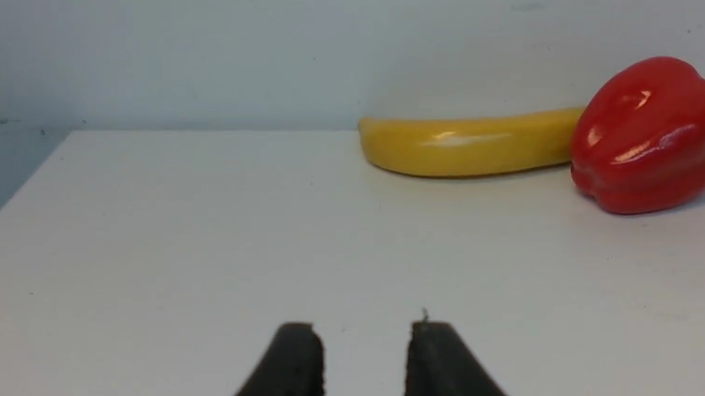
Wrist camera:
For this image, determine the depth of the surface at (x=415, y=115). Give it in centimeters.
roughly 60.0 cm

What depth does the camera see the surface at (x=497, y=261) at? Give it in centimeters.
roughly 45.6 cm

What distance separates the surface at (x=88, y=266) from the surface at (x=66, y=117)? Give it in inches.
roughly 8.0 in

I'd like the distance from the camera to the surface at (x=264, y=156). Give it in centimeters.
roughly 58.0 cm

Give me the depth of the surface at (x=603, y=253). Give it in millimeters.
roughly 455 mm

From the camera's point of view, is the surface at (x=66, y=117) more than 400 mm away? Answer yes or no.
yes

